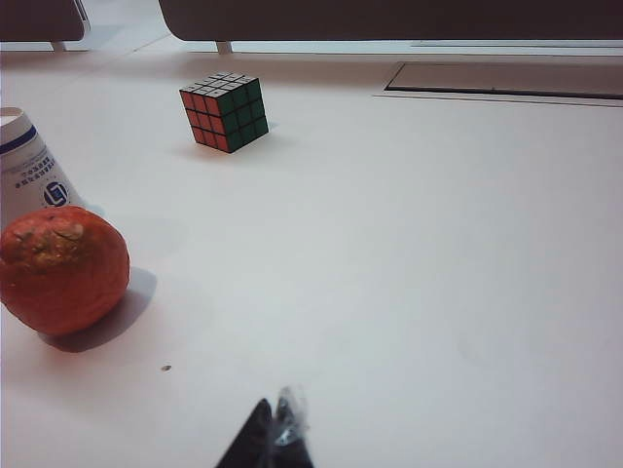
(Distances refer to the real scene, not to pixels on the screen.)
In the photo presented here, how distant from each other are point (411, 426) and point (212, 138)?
347mm

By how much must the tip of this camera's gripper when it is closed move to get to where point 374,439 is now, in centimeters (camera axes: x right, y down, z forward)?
(3.5, 5.8, 10.8)

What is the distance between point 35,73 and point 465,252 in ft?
2.727

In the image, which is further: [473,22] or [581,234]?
[473,22]

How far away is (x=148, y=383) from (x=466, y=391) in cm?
16.7

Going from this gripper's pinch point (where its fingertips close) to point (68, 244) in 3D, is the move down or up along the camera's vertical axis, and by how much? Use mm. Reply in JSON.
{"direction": "up", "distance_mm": 31}

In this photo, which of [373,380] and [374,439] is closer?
[374,439]

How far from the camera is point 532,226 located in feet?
1.012

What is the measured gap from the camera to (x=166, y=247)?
339mm

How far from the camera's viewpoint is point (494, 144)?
1.322 feet

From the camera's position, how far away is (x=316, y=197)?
37.0 cm

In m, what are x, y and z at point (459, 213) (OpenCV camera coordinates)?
(0.106, -0.014, 0.330)

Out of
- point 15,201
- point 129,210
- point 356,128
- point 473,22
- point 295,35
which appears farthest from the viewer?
point 295,35

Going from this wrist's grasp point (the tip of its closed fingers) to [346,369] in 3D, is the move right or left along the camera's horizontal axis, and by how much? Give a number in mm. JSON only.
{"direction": "right", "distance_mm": 24}

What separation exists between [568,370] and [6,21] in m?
1.117

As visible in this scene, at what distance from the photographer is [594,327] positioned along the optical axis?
9.36 inches

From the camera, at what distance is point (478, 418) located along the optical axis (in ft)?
0.676

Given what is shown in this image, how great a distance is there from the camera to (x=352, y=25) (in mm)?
630

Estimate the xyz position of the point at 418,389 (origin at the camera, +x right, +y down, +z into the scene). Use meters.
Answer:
(0.050, 0.078, 0.221)

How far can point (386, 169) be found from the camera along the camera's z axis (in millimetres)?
392

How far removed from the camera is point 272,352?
24.9cm

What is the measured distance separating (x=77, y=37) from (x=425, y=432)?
94.1cm

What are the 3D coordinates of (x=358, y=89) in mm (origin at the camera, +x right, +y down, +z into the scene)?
(52, -177, 549)

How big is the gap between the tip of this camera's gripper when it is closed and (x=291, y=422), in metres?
0.131

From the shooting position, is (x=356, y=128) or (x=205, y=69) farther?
(x=205, y=69)

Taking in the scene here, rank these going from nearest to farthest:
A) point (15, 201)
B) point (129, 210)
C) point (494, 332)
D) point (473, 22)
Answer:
point (494, 332), point (15, 201), point (129, 210), point (473, 22)

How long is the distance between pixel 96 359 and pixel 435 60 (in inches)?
21.14
